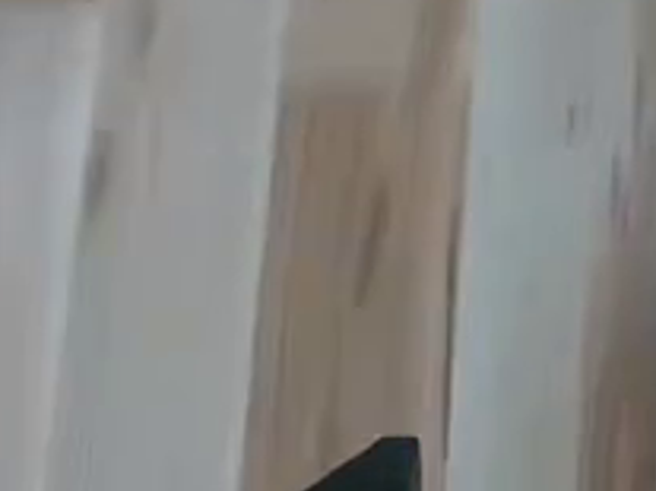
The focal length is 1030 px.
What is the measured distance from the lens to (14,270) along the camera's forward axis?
25.0 cm

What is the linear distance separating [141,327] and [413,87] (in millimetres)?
80

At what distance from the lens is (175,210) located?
0.793ft

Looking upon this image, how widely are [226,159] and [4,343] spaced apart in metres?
0.064

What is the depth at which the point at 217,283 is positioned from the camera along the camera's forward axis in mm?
235

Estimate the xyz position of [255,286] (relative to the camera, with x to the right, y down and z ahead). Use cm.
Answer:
(-1.5, 0.9, 23.2)

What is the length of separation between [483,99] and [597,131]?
2.6cm

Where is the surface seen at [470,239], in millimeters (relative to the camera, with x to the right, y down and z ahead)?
(31, -1, 220)

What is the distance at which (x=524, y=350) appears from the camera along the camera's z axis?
8.32 inches

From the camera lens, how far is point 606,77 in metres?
0.220

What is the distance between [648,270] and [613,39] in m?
0.052

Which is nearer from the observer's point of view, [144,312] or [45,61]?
[144,312]

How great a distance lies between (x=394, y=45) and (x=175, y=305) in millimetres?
75

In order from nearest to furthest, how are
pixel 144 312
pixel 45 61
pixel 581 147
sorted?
pixel 581 147, pixel 144 312, pixel 45 61

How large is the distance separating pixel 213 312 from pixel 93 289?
0.029m

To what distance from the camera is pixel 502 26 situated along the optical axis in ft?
0.753

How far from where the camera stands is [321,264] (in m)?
0.229

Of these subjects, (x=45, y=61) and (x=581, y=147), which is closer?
(x=581, y=147)

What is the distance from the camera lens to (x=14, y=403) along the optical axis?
0.242 m

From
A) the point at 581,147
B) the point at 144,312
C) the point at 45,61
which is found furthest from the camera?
the point at 45,61

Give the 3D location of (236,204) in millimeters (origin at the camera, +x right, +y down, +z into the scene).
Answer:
(-19, -9, 238)

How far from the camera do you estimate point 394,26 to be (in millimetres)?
237
